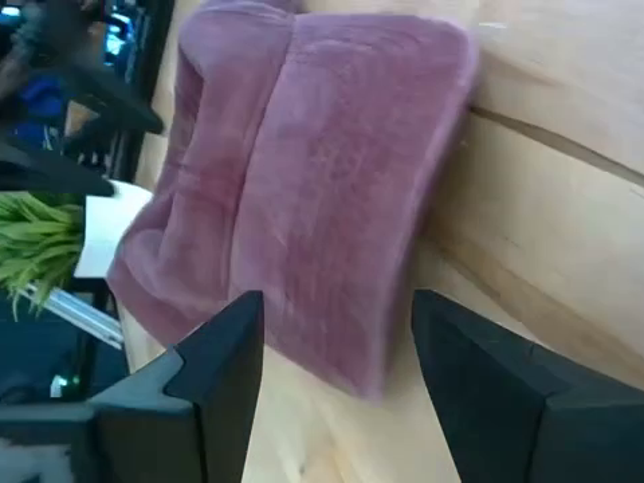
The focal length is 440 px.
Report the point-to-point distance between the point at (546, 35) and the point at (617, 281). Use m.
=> 0.068 metres
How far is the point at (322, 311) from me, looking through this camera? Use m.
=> 0.145 metres
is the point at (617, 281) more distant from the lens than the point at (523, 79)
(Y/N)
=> N
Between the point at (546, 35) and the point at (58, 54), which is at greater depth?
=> the point at (58, 54)
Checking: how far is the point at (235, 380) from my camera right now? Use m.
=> 0.074 metres
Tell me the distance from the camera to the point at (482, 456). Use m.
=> 0.076 metres
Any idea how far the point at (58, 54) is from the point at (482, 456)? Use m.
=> 0.243 metres
